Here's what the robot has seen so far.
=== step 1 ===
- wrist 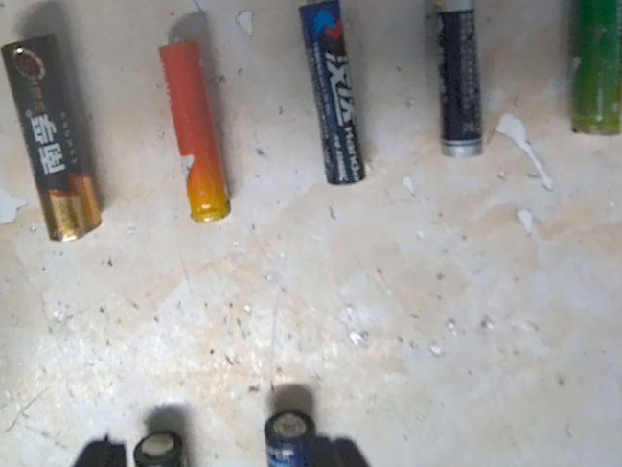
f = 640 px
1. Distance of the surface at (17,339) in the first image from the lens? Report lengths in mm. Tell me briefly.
It's 179 millimetres away.
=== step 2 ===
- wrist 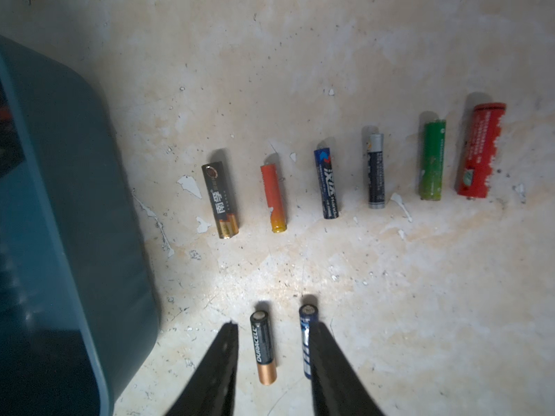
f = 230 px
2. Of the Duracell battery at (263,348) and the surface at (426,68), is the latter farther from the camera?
No
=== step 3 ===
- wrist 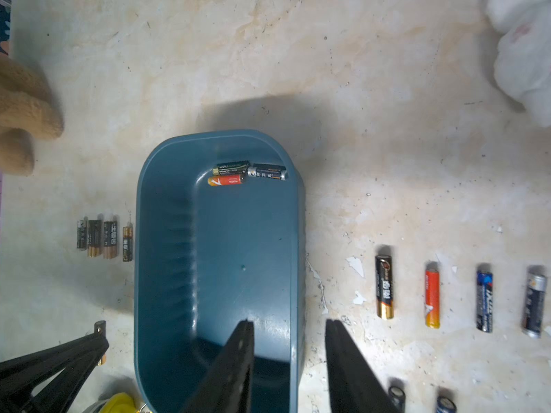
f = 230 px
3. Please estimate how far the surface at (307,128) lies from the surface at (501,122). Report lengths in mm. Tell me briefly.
Around 156 millimetres.
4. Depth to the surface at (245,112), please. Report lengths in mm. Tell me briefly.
Roughly 259 millimetres.
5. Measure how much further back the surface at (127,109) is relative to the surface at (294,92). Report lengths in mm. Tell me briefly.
It's 87 millimetres deeper.
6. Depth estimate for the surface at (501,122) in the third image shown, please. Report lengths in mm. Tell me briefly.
The surface at (501,122) in the third image shown sits about 179 millimetres away.
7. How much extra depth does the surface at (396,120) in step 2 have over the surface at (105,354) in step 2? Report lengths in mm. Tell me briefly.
The surface at (396,120) in step 2 is 25 millimetres farther back.
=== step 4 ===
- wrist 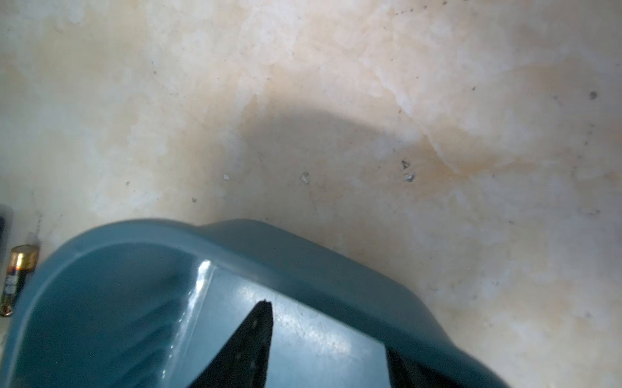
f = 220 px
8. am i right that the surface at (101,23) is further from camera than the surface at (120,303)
Yes
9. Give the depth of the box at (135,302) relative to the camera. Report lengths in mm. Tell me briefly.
Around 93 millimetres.
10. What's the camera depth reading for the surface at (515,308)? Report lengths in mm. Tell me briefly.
109 millimetres from the camera.
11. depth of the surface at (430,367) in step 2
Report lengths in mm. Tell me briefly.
The depth is 171 millimetres.
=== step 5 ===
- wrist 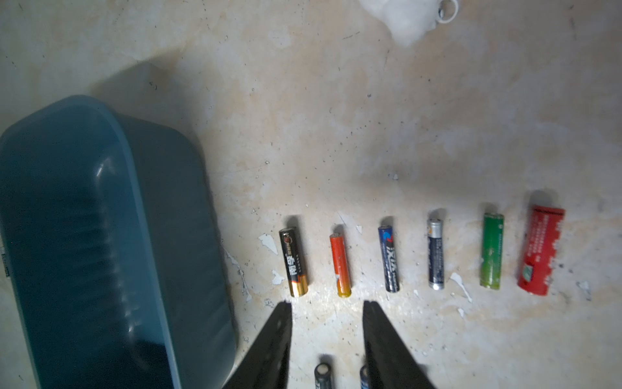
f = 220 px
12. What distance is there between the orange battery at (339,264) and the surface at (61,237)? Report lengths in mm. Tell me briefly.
Around 257 millimetres.
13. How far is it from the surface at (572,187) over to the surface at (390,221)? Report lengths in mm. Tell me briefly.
Looks like 102 millimetres.
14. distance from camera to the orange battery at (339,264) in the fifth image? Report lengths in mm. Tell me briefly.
Looks like 158 millimetres.
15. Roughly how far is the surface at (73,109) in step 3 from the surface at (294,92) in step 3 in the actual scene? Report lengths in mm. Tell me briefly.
About 367 millimetres apart.
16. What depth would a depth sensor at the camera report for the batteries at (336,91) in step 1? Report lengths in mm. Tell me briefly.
It's roughly 155 millimetres from the lens.
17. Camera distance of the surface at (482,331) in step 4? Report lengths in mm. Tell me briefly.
Close to 111 millimetres.
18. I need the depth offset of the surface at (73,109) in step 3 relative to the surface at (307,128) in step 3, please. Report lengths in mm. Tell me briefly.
By about 136 millimetres.
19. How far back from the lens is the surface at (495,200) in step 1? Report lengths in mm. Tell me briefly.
Approximately 175 millimetres.
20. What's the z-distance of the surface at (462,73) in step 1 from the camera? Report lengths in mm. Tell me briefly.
About 156 millimetres.
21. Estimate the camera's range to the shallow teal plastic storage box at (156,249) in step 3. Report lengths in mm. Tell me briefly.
Around 236 millimetres.
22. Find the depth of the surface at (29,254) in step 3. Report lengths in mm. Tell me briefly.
That's 412 millimetres.
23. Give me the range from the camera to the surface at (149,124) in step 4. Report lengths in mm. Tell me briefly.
The surface at (149,124) in step 4 sits about 128 millimetres away.
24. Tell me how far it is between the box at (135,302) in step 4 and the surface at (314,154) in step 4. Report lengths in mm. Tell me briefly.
It's about 102 millimetres.
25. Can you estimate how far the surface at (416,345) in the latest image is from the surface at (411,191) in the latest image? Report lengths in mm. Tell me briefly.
Straight line: 105 millimetres.
